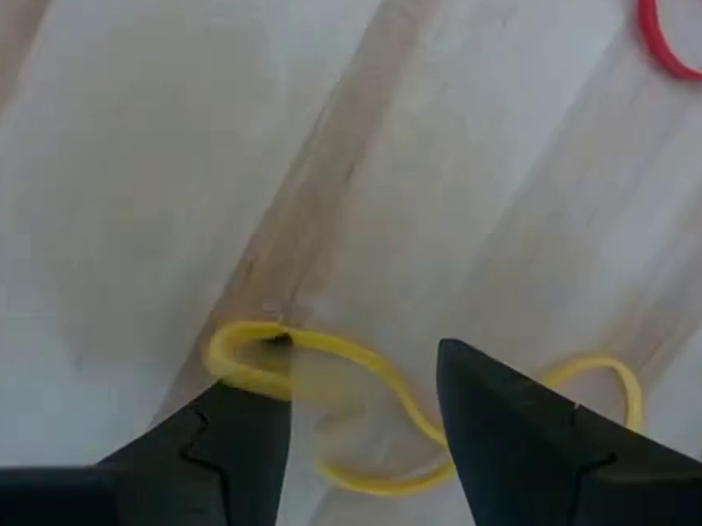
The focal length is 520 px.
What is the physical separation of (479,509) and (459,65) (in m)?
0.075

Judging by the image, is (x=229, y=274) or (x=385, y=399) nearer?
(x=229, y=274)

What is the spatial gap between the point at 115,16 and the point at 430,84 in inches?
2.02

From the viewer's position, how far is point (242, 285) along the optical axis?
3.64 inches

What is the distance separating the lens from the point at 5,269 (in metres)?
0.077

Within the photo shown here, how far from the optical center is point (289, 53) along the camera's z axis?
8.1 cm

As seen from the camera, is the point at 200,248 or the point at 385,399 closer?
the point at 200,248

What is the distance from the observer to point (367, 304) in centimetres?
10.3

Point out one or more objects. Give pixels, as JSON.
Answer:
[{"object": "yellow band", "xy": [353, 399]}]

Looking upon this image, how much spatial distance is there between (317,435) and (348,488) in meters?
0.017

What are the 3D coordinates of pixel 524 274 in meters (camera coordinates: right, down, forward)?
(0.037, 0.002, 0.115)

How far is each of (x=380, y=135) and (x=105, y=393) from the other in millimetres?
67

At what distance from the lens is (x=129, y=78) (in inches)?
2.94

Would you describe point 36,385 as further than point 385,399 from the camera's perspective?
No

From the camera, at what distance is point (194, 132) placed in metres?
0.081

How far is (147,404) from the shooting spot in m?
0.094

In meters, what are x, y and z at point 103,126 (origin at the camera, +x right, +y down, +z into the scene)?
(-0.037, -0.020, 0.076)

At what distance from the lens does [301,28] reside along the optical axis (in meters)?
0.081
